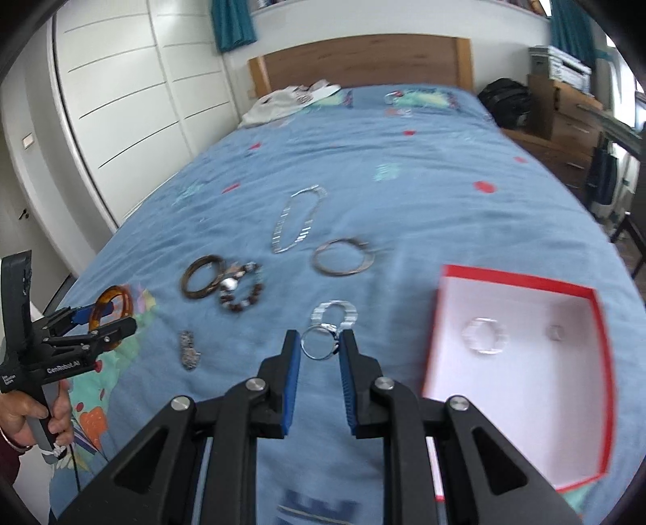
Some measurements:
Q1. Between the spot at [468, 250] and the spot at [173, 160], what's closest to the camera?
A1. spot at [468, 250]

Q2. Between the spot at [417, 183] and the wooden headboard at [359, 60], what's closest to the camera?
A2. spot at [417, 183]

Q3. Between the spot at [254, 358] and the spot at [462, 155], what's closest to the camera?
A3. spot at [254, 358]

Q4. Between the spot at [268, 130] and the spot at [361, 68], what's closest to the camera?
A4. spot at [268, 130]

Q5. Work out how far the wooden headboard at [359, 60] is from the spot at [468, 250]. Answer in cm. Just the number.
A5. 161

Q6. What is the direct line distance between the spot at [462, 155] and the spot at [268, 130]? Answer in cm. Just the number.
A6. 84

